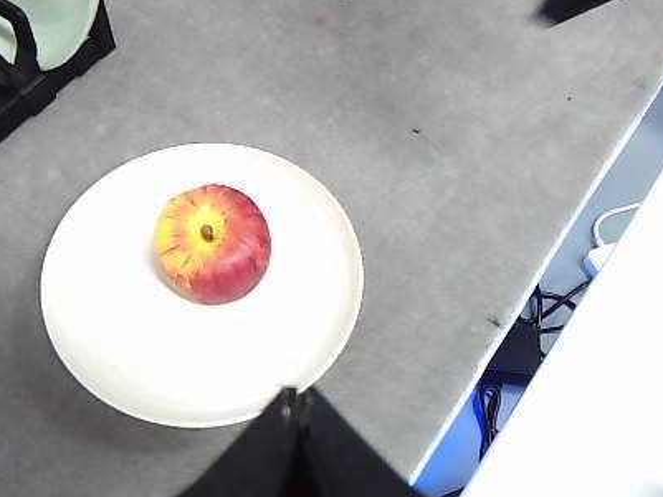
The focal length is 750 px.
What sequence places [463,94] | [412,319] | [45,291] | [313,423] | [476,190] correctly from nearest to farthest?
[313,423] → [45,291] → [412,319] → [476,190] → [463,94]

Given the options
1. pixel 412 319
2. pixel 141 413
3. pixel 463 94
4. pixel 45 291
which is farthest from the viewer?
pixel 463 94

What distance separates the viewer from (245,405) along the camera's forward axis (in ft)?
1.455

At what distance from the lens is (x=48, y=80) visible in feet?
1.803

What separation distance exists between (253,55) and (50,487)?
13.98 inches

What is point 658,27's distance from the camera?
63.8 centimetres

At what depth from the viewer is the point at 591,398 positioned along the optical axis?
0.471 m

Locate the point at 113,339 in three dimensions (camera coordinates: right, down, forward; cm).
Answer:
(-13.5, 5.6, 45.8)

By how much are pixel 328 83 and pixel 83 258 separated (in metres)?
0.236

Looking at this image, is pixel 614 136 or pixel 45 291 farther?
pixel 614 136

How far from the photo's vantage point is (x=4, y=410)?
0.444 meters

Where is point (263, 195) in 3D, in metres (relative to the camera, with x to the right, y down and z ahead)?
(-0.046, -0.036, 0.512)

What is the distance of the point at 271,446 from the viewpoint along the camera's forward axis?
0.104 m

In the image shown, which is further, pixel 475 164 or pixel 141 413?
pixel 475 164

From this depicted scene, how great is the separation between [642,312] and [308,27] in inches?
13.23

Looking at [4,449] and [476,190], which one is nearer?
[4,449]

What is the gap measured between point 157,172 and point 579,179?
0.988 feet

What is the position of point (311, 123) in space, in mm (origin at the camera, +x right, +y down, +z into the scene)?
(-15, -95, 569)

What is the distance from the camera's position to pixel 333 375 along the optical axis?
46.8cm

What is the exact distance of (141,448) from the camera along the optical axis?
43.8 cm

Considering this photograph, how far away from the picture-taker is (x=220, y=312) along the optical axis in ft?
1.560

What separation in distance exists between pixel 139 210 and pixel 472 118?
10.22 inches

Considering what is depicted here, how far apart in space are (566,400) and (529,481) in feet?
0.189
